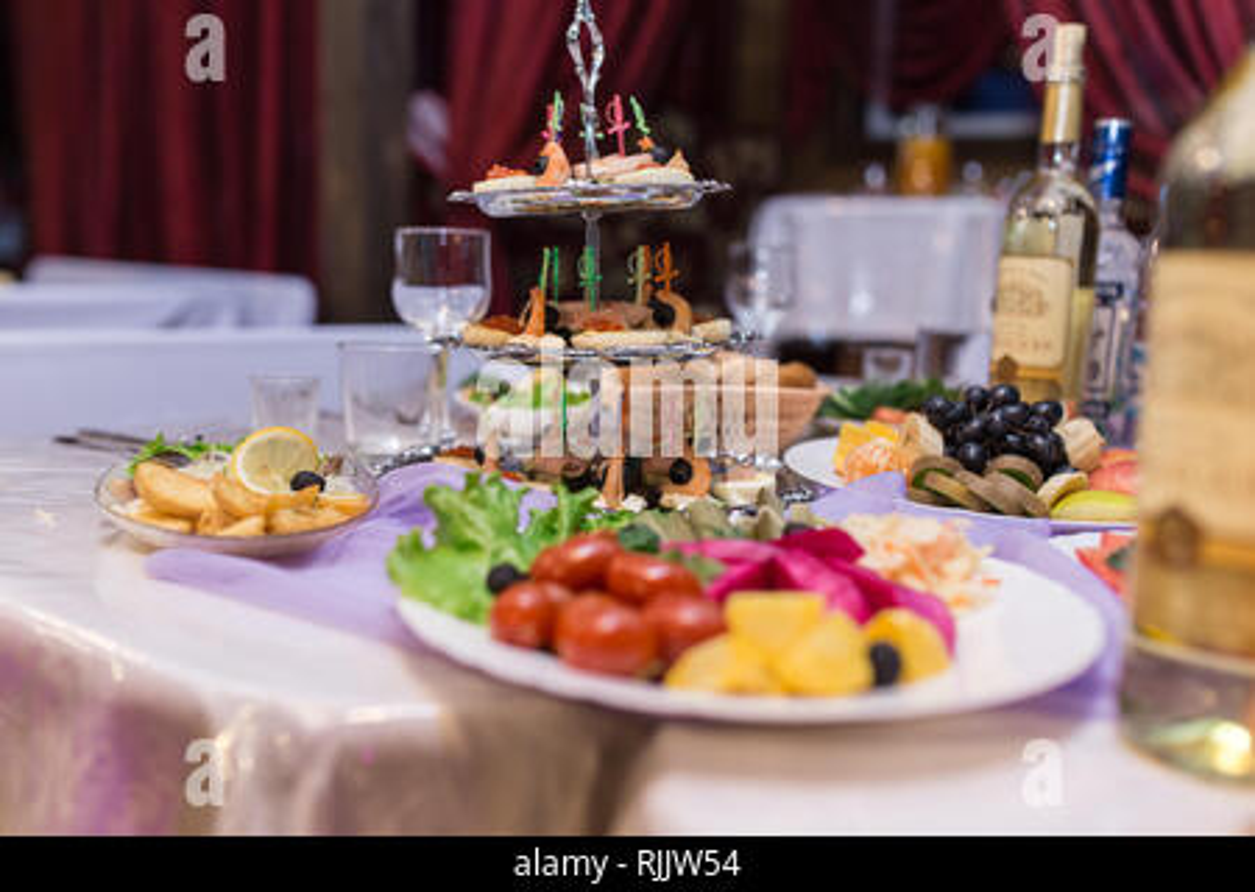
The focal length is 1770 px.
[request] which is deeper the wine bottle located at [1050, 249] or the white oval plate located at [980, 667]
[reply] The wine bottle.
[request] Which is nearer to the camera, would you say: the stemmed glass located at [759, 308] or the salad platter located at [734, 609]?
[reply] The salad platter.
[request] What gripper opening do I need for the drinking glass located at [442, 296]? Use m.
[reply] Around 0.07 meters.
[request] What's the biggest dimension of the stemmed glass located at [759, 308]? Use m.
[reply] Around 0.18 meters.
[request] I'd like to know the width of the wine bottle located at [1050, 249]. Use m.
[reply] Around 0.06 meters.
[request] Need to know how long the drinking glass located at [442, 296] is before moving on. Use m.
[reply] Around 0.15 meters.
